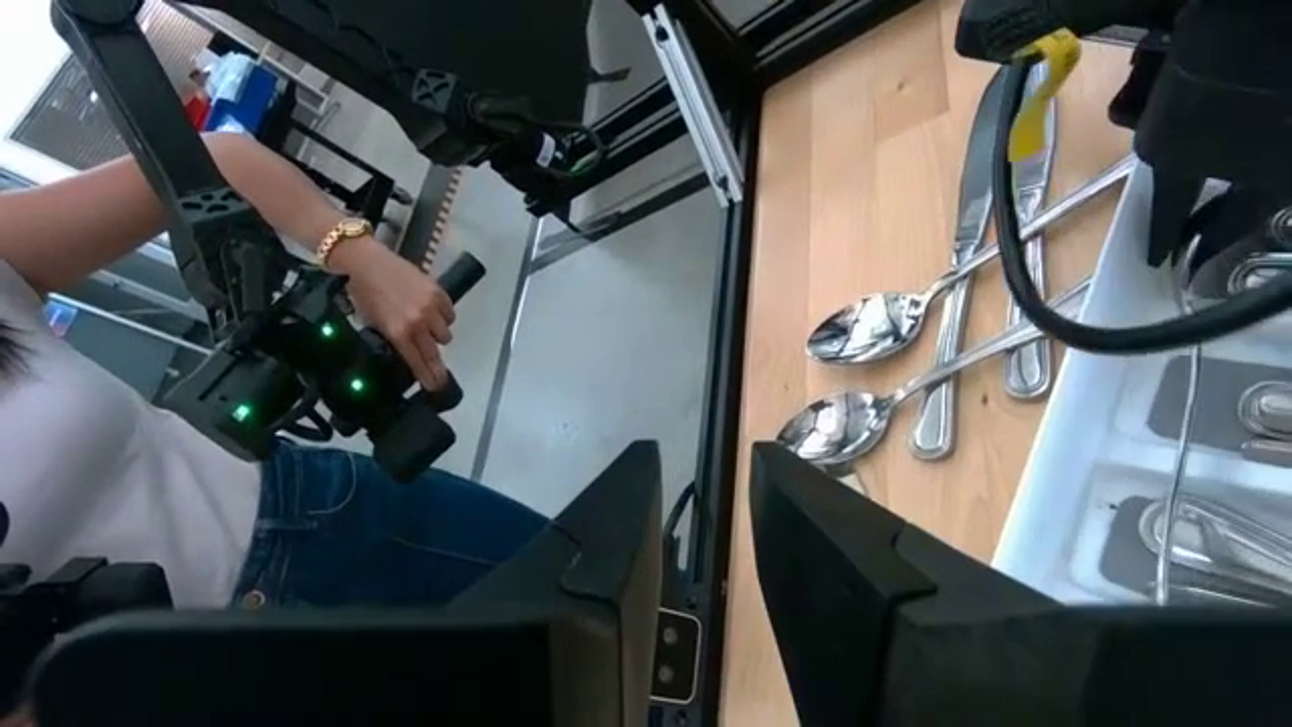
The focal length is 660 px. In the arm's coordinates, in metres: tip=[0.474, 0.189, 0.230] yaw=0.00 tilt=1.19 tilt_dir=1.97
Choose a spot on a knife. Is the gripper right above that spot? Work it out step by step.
Knife: pixel (931, 443)
Where the gripper would land: (1104, 695)
Error right in the picture ≈ -0.029 m
Error up in the picture ≈ 0.114 m
Picture right, in the arm's axes = (cos(yaw), sin(yaw)) = (cos(0.00), sin(0.00)) = (1.000, 0.000)
Picture up, in the arm's axes = (-sin(yaw), cos(yaw)) = (0.000, 1.000)
Move = error right × picture right + error up × picture up = -0.029 × (1.000, 0.000) + 0.114 × (0.000, 1.000) = (-0.029, 0.114) m
Goal = tip + move = (0.474, 0.189) + (-0.029, 0.114) = (0.445, 0.303) m
Distance to move = √((-0.029)² + 0.114²) = 0.118 m
Lined up (within 0.02 m)? 0.118 ≥ 0.02, so no
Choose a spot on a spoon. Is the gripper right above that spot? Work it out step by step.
Spoon: pixel (873, 330)
Where the gripper would land: (1104, 695)
Error right in the picture ≈ -0.034 m
Error up in the picture ≈ 0.176 m
Picture right, in the arm's axes = (cos(yaw), sin(yaw)) = (cos(0.00), sin(0.00)) = (1.000, 0.000)
Picture up, in the arm's axes = (-sin(yaw), cos(yaw)) = (0.000, 1.000)
Move = error right × picture right + error up × picture up = -0.034 × (1.000, 0.000) + 0.176 × (0.000, 1.000) = (-0.034, 0.176) m
Goal = tip + move = (0.474, 0.189) + (-0.034, 0.176) = (0.440, 0.365) m
Distance to move = √((-0.034)² + 0.176²) = 0.179 m
Lined up (within 0.02 m)? 0.179 ≥ 0.02, so no
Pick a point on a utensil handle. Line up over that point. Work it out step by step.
Utensil handle: pixel (939, 372)
Where the gripper would land: (1104, 695)
Error right in the picture ≈ -0.014 m
Error up in the picture ≈ 0.145 m
Picture right, in the arm's axes = (cos(yaw), sin(yaw)) = (cos(0.00), sin(0.00)) = (1.000, 0.000)
Picture up, in the arm's axes = (-sin(yaw), cos(yaw)) = (0.000, 1.000)
Move = error right × picture right + error up × picture up = -0.014 × (1.000, 0.000) + 0.145 × (0.000, 1.000) = (-0.014, 0.145) m
Goal = tip + move = (0.474, 0.189) + (-0.014, 0.145) = (0.460, 0.334) m
Distance to move = √((-0.014)² + 0.145²) = 0.146 m
Lined up already (within 0.02 m)? 0.146 ≥ 0.02, so no
